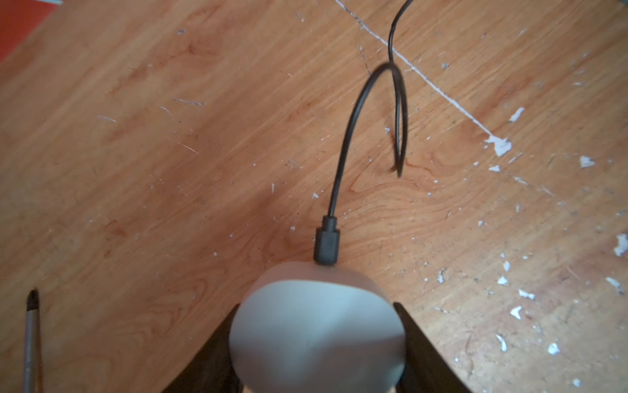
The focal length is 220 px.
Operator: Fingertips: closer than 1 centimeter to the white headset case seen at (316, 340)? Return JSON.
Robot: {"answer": false}
